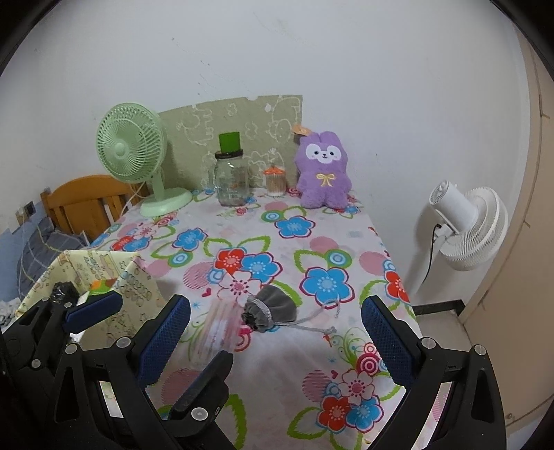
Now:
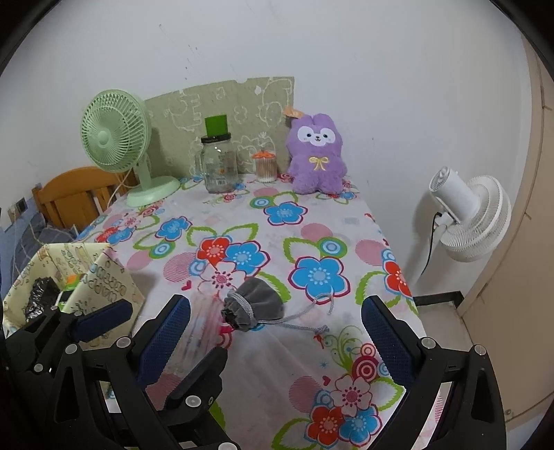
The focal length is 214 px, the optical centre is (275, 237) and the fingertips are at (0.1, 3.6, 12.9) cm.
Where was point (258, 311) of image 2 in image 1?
[274, 314]
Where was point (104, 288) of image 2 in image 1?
[133, 294]
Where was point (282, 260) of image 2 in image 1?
[293, 270]
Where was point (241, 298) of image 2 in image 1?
[260, 303]
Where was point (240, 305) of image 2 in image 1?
[260, 309]
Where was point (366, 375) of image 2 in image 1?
[369, 369]
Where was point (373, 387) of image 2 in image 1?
[375, 380]
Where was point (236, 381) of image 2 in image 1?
[256, 376]
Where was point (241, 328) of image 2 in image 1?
[259, 329]
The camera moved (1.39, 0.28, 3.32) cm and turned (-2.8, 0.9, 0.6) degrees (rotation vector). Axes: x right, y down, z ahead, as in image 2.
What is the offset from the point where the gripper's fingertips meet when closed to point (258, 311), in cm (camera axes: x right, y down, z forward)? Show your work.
Match in image 1: (274, 314)
Lens distortion: too large to triangulate
Depth by eye: about 19.9 cm
Right of the camera: about -1.7 cm
Down from the camera: about 7.2 cm
Offset = (right, down, depth) - fingertips = (-1.7, 7.2, 19.9) - (0.1, 3.6, 12.9) = (-1.8, 3.6, 7.0) cm
If I closed now, would that point be between the fingertips? no
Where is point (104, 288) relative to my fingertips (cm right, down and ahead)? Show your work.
Match in image 1: (133, 294)
Lens distortion: too large to triangulate
Depth by eye: about 16.4 cm
Right of the camera: about -17.6 cm
Down from the camera: about 5.3 cm
Offset = (right, down, depth) - fingertips = (-17.6, 5.3, 16.4) - (0.1, 3.6, 12.9) = (-17.7, 1.7, 3.5) cm
If I closed now, would that point be between the fingertips? no
